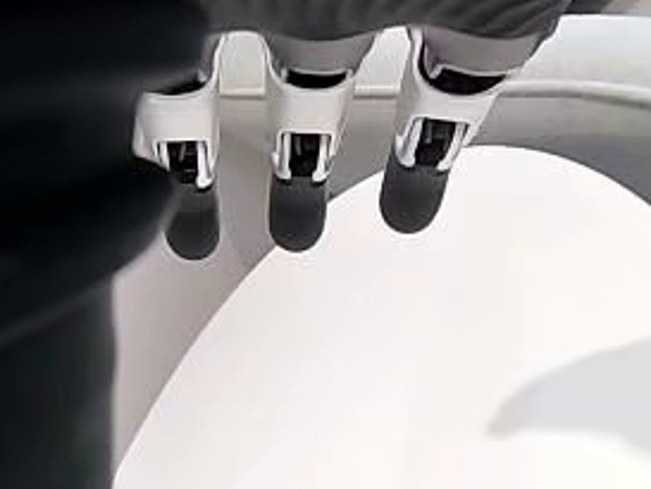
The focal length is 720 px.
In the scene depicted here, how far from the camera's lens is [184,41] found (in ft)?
0.186

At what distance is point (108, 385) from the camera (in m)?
0.062

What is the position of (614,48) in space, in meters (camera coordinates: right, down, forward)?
(0.135, -0.092, 0.357)

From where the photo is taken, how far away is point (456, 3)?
0.087 metres

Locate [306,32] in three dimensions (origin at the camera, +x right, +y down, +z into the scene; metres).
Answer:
(-0.002, -0.025, 0.086)

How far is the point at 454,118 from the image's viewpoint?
13.9 centimetres

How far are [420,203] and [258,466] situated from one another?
0.772 ft

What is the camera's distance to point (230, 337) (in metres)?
0.478

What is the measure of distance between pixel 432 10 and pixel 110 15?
1.91 inches

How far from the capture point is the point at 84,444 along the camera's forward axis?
0.059 meters

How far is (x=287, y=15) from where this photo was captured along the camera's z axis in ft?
0.268

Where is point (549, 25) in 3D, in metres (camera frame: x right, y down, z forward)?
(0.029, -0.029, 0.100)

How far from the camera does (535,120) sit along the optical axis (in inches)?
14.48

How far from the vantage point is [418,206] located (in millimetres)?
168

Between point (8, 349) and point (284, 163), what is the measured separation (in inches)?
4.24
